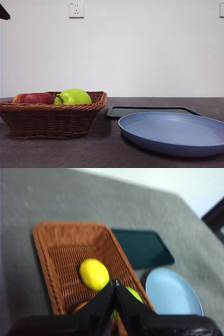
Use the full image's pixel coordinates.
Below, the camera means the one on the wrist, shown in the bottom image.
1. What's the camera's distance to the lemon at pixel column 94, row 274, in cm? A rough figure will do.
about 33 centimetres
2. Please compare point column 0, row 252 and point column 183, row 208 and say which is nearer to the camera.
point column 0, row 252
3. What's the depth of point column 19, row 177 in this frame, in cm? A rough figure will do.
about 49 centimetres
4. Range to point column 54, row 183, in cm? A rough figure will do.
about 55 centimetres
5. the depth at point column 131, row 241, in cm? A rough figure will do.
about 55 centimetres
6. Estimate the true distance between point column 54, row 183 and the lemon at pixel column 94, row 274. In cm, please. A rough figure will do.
about 40 centimetres
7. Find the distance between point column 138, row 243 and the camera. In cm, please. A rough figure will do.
about 56 centimetres
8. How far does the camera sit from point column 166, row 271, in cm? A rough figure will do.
about 51 centimetres
